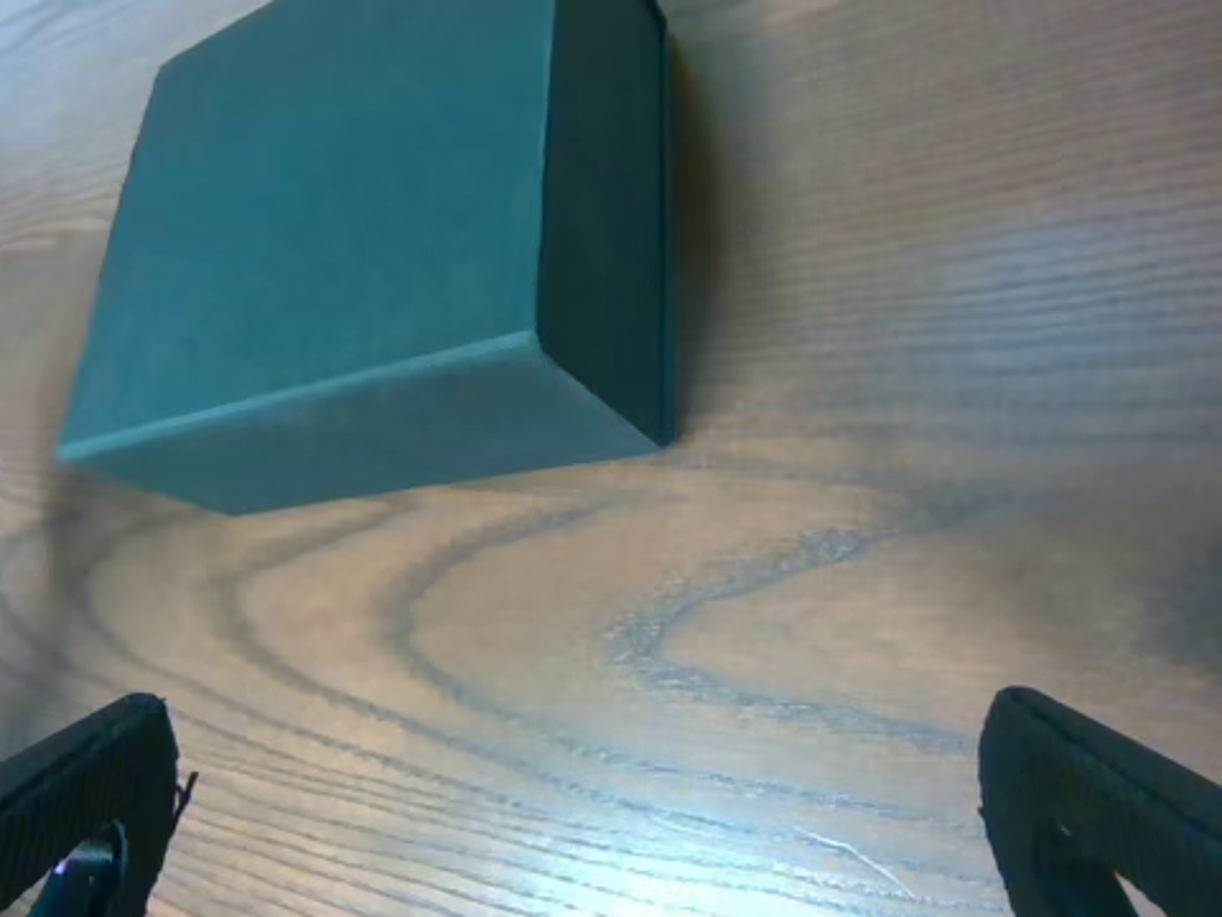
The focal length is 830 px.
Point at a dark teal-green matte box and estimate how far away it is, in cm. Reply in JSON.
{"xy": [378, 329], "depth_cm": 22.4}
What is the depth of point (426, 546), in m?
0.303
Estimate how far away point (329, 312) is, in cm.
23.7
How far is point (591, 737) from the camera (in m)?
0.249
